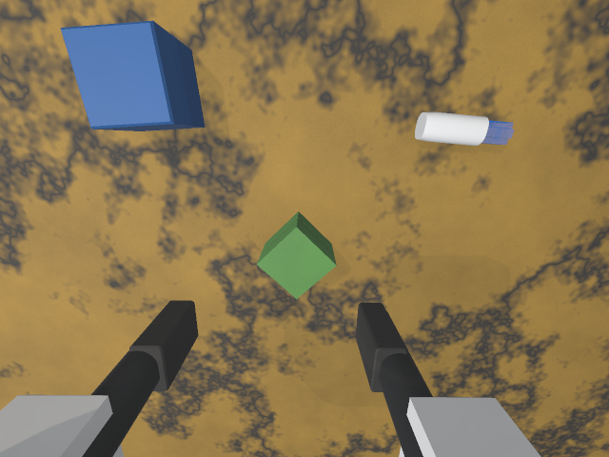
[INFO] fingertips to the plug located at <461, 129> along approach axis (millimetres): 55
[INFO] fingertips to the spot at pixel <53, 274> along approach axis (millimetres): 80
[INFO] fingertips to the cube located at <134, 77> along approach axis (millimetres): 33
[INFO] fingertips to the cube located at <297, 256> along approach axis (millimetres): 42
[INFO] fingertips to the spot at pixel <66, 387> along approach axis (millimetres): 84
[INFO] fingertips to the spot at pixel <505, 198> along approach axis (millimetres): 70
